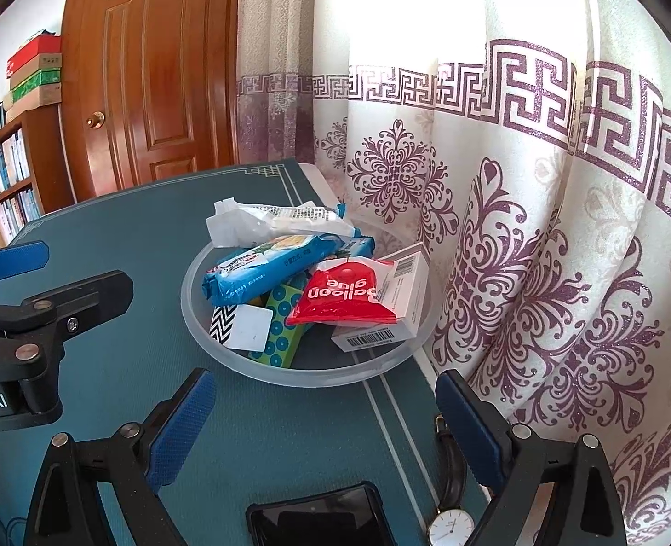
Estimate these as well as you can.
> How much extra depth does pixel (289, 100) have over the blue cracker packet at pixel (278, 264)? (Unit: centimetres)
Around 33.9 cm.
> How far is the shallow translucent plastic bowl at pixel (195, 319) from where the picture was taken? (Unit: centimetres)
Around 18.6 cm.
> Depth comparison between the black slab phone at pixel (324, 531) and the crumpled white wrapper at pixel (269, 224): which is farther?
The crumpled white wrapper.
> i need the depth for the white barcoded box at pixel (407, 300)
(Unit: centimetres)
Around 18.4 cm.
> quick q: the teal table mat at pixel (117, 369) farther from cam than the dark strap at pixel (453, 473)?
Yep.
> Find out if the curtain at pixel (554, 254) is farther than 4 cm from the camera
Yep.
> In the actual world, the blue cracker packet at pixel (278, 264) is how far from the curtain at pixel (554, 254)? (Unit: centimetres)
Around 16.5 cm.
